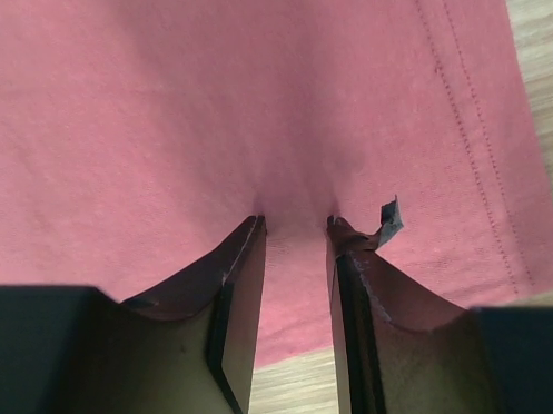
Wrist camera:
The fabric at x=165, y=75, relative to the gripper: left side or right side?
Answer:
left
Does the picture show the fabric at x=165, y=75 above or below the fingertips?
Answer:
above
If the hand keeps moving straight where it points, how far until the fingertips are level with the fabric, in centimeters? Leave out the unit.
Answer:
2.3
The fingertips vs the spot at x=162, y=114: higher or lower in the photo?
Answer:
lower
